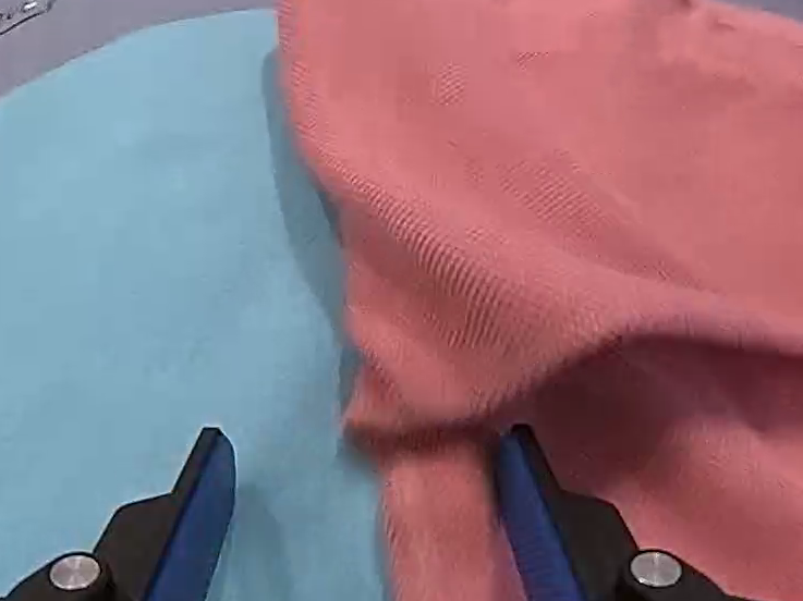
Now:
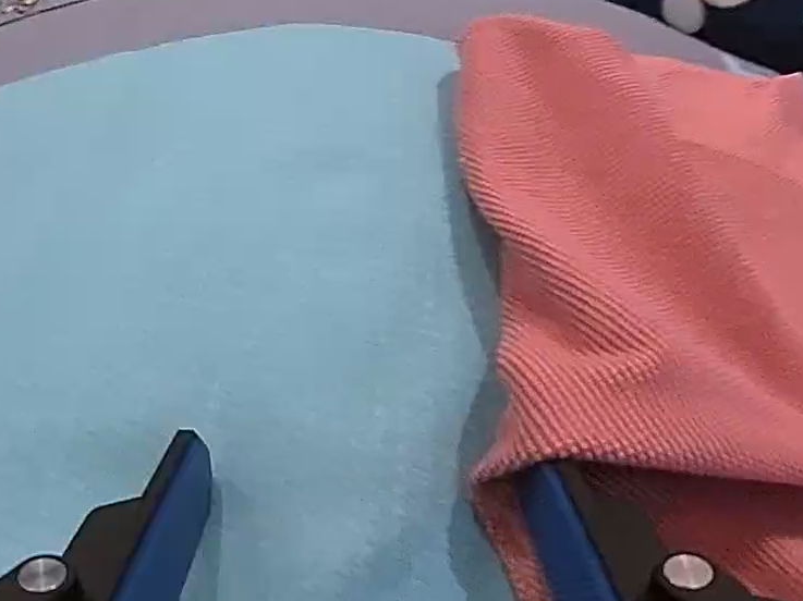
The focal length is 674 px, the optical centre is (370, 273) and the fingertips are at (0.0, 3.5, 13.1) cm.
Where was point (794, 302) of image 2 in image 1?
[683, 187]
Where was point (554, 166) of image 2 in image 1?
[381, 105]
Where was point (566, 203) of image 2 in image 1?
[397, 140]
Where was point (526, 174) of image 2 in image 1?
[353, 120]
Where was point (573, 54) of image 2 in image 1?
out of view
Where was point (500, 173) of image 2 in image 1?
[326, 125]
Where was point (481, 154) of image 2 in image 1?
[306, 110]
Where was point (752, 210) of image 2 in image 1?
[620, 102]
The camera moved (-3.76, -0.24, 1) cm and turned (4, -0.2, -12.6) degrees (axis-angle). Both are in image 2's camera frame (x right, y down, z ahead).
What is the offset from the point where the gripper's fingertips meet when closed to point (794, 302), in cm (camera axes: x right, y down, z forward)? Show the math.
In image 1: (683, 187)
Lens distortion: too large to triangulate
Depth ~ 15.6 cm
Right of the camera ~ 11.5 cm
Down from the camera ~ 0.8 cm
Offset = (right, down, depth) - fingertips = (11.5, 0.8, 15.6) - (0.0, 3.5, 13.1) = (11.5, -2.7, 2.5) cm
Between the fingers? no
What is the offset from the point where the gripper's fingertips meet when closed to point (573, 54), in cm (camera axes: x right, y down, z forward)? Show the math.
In image 1: out of view, so can't triangulate
Depth ~ 18.2 cm
Right of the camera ~ 5.9 cm
Down from the camera ~ -6.4 cm
Offset = (right, down, depth) - fingertips = (5.9, -6.4, 18.2) - (0.0, 3.5, 13.1) = (5.9, -9.9, 5.1) cm
Between the fingers? no
